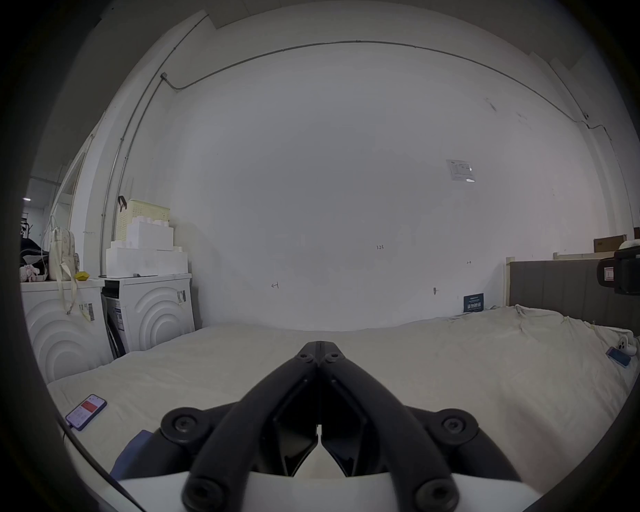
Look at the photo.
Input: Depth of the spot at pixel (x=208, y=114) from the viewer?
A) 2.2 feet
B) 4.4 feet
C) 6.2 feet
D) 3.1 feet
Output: B
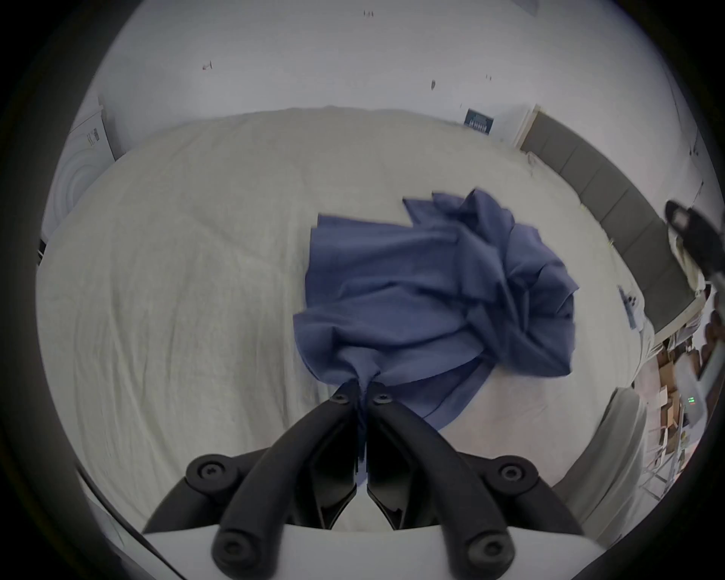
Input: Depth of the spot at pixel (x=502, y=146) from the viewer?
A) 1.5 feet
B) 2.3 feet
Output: B
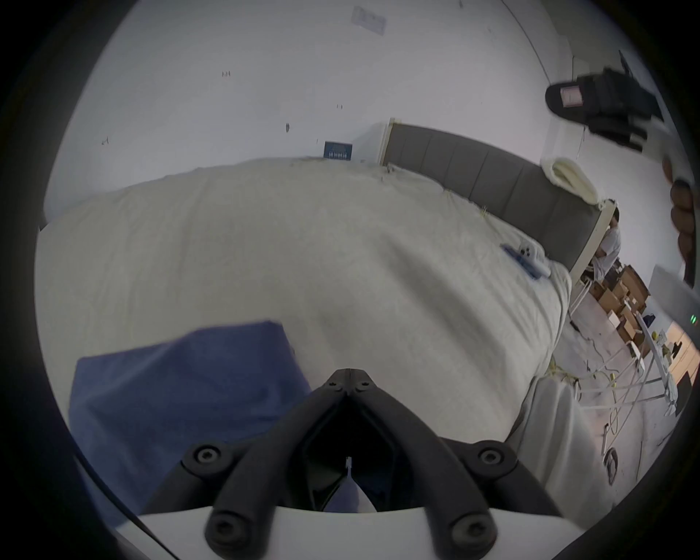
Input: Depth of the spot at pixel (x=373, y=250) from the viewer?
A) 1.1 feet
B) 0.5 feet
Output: A
